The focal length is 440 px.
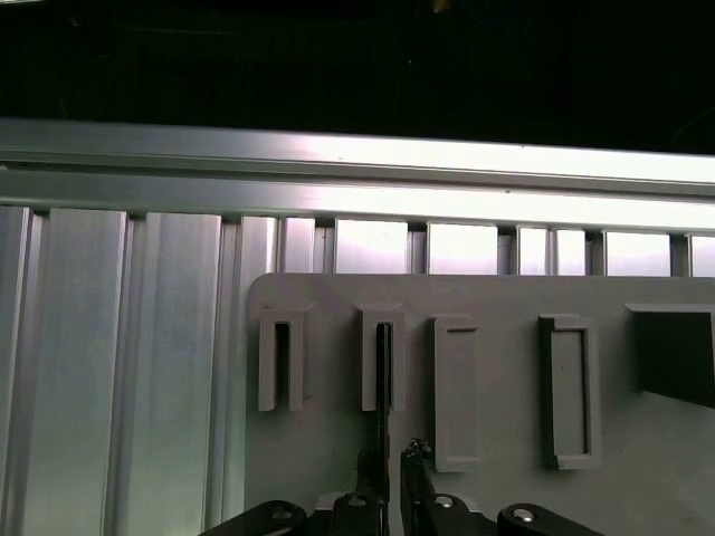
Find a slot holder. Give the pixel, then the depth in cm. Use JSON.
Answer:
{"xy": [368, 359], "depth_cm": 16.2}

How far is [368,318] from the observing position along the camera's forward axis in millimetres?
164

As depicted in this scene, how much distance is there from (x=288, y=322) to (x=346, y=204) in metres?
0.060

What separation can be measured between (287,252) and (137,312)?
6.6 centimetres

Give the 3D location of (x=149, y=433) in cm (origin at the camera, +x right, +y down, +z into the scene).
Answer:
(-8.4, 6.5, 17.8)

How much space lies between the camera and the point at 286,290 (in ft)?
0.590

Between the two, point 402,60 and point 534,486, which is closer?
point 534,486

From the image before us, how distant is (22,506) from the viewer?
0.570 ft

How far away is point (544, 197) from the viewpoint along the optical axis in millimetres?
194

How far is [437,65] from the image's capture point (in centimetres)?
92.3

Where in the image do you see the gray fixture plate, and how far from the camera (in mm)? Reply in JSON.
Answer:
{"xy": [323, 448], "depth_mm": 176}

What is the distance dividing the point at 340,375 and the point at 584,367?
0.097 m

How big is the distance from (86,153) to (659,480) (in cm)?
27.4

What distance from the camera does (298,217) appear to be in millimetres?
188

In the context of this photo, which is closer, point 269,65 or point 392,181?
point 392,181

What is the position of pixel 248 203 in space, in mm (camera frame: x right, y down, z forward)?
(-45, -29, 186)

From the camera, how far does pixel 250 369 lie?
0.179m

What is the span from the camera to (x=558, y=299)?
0.186 meters
